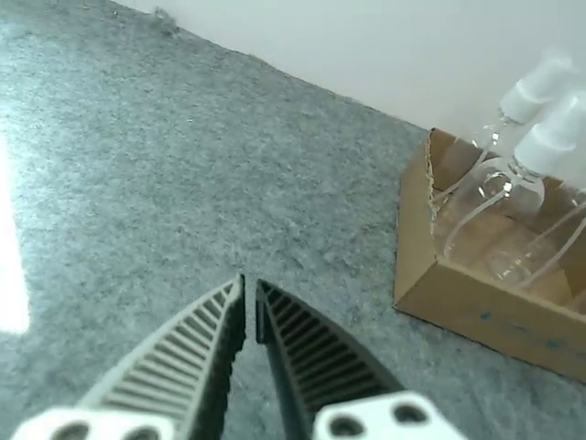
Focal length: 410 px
quick q: the box at 477,307 under 0.2 metres from the cam?
No.
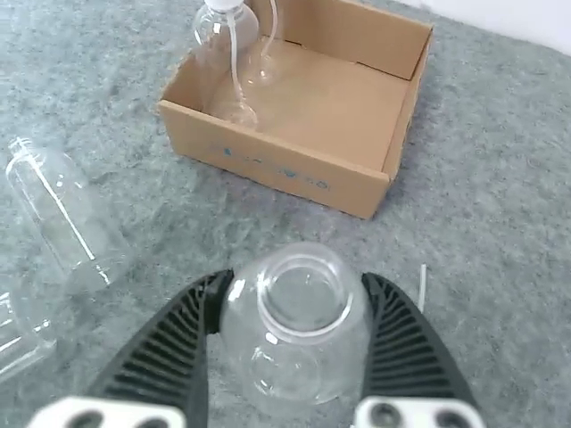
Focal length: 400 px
quick q: the spot at 411,414 under 0.037 metres from the cam?
No.
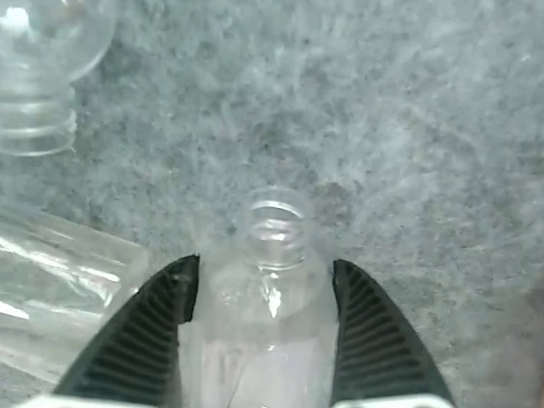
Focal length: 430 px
quick q: the uncapped bottle at 276,223 under 0.2 metres from the cam?
Yes.
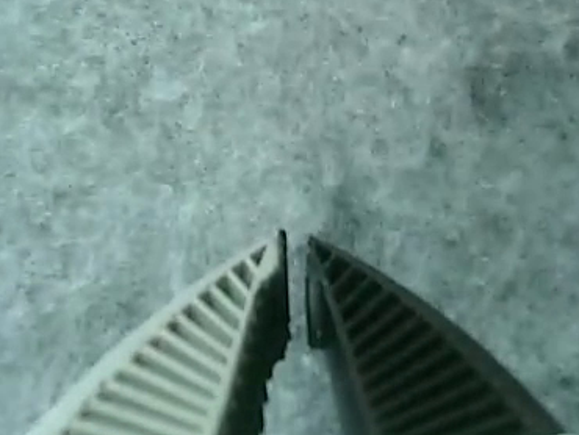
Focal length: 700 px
quick q: the grey felt-like table cover at 526,96 under 0.07 metres from the cam?
No.
